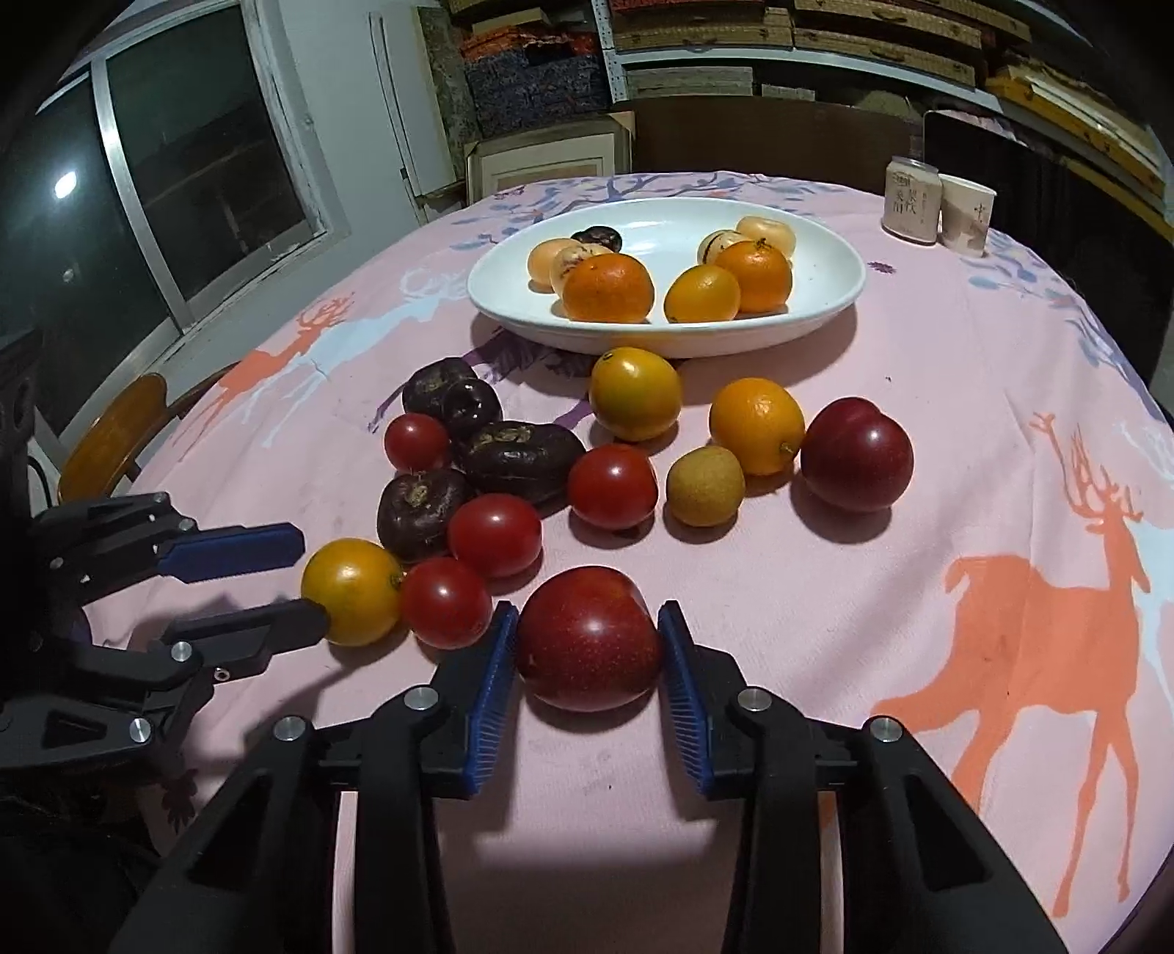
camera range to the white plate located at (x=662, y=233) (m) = 0.331
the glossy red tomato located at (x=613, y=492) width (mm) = 30
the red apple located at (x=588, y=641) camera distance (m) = 0.103
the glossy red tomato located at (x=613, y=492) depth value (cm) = 14.5
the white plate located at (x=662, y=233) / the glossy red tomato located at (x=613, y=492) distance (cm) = 29.4
